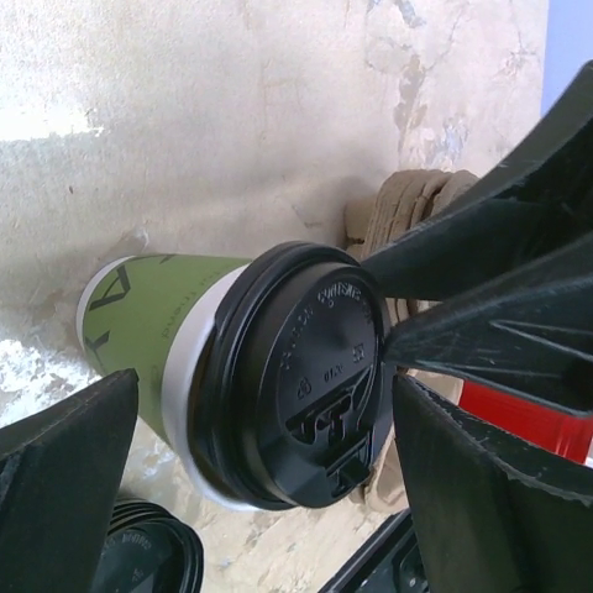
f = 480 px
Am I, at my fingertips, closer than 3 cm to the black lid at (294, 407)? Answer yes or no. Yes
